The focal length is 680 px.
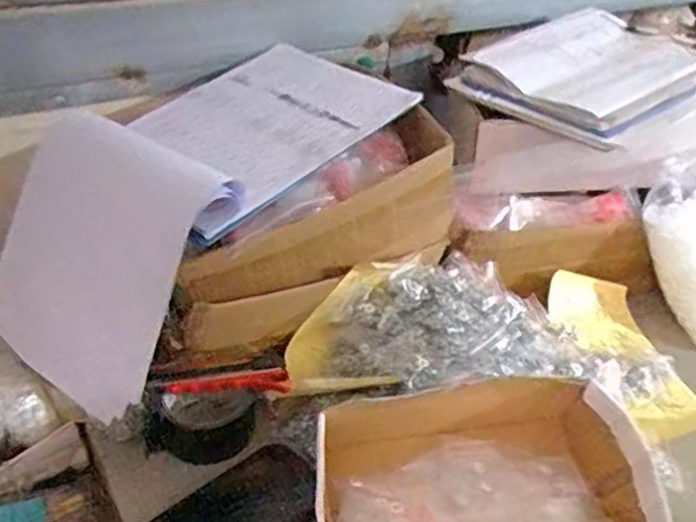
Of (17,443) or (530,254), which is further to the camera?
(530,254)

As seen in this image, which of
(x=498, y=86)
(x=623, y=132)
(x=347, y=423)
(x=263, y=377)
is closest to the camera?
(x=347, y=423)

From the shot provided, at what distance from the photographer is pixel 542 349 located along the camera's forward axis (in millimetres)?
682

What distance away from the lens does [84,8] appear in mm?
708

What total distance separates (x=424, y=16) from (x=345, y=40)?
12.3 cm

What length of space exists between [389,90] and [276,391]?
0.348 meters

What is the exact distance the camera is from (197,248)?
0.590 meters

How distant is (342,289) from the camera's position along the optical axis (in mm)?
696

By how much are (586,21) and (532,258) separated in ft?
1.373

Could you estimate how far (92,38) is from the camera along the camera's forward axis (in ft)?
2.420

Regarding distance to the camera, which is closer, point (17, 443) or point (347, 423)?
point (347, 423)

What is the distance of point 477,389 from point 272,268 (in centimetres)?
21.9

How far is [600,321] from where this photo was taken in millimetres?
829

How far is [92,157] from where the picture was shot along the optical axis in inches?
27.10

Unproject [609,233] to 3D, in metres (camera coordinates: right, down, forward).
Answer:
(0.308, -0.033, 0.810)

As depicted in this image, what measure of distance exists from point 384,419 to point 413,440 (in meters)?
0.035

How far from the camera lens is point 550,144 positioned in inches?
32.44

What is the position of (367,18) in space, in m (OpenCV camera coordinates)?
(0.025, -0.321, 0.901)

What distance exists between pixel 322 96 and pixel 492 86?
269 mm

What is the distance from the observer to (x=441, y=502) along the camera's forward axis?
0.553m

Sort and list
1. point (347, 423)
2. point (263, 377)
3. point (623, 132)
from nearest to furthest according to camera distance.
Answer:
point (347, 423) < point (263, 377) < point (623, 132)

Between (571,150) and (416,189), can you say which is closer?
(416,189)

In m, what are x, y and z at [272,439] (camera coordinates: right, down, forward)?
(-0.072, 0.173, 0.647)
